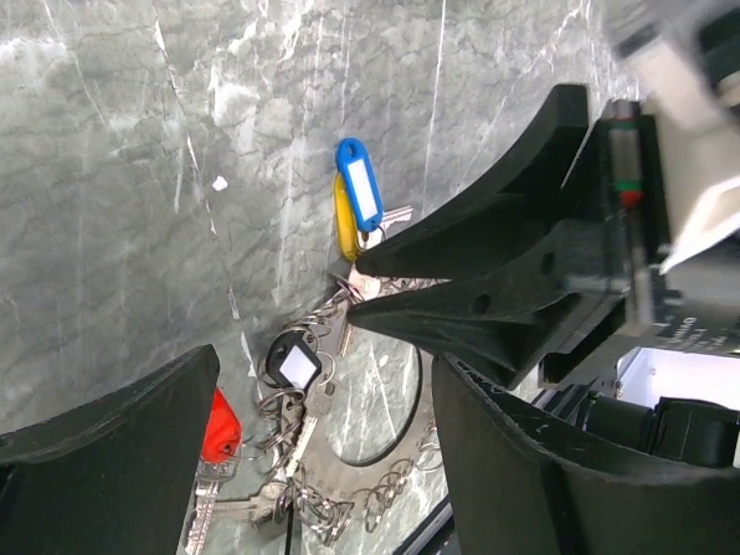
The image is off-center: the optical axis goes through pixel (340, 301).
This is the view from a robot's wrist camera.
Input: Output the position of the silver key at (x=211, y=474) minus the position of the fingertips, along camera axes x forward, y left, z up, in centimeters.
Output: (6.5, 5.1, -5.9)
